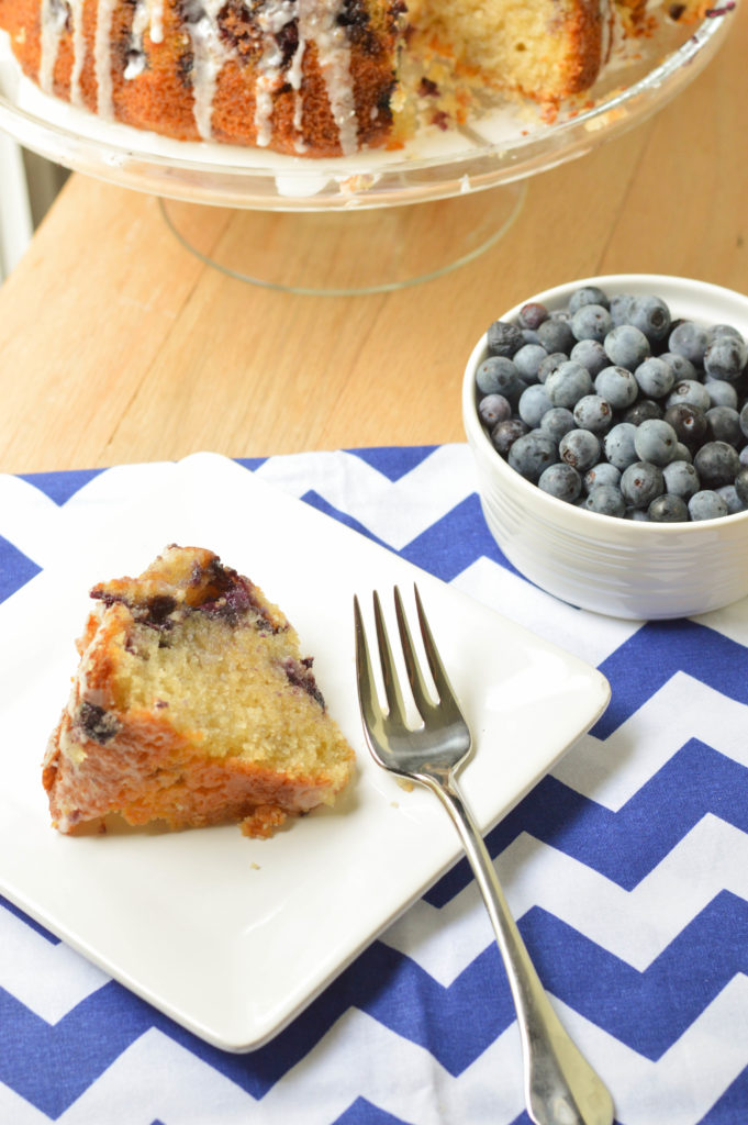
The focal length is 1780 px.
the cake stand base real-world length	0.134 meters
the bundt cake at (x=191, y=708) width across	0.083 meters
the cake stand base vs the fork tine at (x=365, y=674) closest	The fork tine
